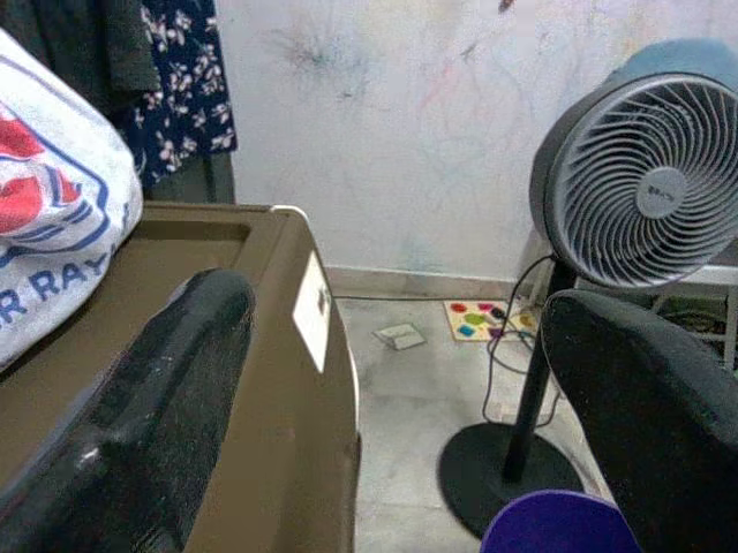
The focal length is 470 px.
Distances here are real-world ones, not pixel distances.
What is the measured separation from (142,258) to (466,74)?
3.543 ft

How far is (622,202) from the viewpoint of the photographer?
0.55 m

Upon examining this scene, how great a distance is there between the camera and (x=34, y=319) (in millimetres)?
229

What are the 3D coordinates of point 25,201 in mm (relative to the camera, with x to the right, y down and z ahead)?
(-152, -33, 206)

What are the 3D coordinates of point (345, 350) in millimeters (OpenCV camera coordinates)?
(-23, 66, 416)

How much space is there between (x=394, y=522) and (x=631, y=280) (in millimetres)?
601

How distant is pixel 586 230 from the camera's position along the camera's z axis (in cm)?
56.7

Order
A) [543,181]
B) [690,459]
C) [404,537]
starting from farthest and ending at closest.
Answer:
[404,537], [543,181], [690,459]

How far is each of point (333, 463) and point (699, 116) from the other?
0.54 metres

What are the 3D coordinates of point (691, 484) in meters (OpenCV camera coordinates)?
(0.041, 0.027, 0.060)

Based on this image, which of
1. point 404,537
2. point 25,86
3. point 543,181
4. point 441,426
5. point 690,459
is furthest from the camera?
point 441,426

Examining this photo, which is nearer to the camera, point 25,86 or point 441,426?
point 25,86

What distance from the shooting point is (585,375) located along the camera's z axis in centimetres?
8.7

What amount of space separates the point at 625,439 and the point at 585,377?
0.01 meters

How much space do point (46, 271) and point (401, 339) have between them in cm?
110.2

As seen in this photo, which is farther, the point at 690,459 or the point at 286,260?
the point at 286,260

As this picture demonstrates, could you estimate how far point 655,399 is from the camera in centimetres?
6.7

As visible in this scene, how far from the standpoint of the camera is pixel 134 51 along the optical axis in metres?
0.67

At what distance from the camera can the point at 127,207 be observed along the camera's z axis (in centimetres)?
29.6

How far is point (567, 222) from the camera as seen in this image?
0.56 meters

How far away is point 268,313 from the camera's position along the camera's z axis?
0.881 ft

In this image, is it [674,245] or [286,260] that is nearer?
[286,260]

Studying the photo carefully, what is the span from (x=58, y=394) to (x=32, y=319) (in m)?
0.04
